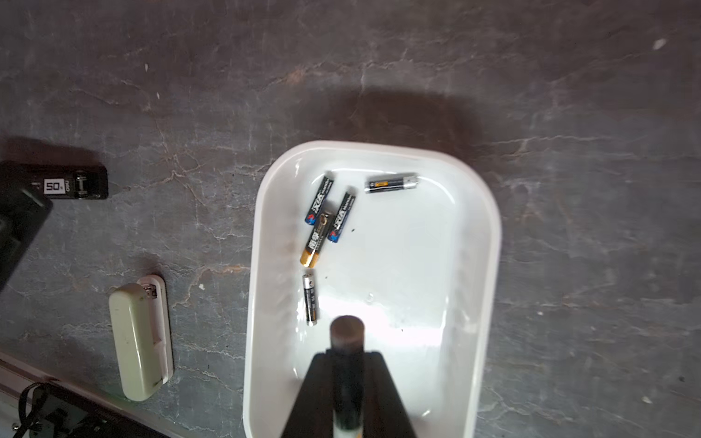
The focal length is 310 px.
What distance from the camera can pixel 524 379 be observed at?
27.0 centimetres

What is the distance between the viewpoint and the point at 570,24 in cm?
22.3

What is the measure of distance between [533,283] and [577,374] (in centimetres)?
7.5

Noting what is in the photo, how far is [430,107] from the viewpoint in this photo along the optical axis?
0.822 feet

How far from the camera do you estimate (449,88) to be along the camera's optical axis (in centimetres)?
24.6

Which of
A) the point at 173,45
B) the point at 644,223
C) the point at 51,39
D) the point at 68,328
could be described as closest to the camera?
the point at 644,223

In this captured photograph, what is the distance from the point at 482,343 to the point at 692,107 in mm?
215

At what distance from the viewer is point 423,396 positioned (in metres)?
0.285

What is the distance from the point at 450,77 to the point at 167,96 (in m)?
0.264

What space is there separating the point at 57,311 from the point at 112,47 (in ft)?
0.927

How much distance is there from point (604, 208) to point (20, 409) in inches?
24.73

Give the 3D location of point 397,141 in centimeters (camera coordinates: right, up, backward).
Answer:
(3.9, 6.1, -26.0)

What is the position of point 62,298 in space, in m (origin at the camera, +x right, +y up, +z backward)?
(-0.326, -0.083, -0.355)

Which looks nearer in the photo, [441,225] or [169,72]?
[441,225]

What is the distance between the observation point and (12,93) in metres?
0.330

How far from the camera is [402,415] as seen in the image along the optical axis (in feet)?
0.238

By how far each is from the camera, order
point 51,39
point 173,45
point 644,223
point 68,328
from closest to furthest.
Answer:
point 644,223 → point 173,45 → point 51,39 → point 68,328

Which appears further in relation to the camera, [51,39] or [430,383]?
[51,39]

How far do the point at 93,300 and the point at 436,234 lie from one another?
372mm

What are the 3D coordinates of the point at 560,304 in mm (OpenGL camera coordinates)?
(166, -62, -256)

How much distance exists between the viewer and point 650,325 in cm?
24.6

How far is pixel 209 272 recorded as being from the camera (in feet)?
1.026

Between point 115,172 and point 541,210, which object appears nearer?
point 541,210
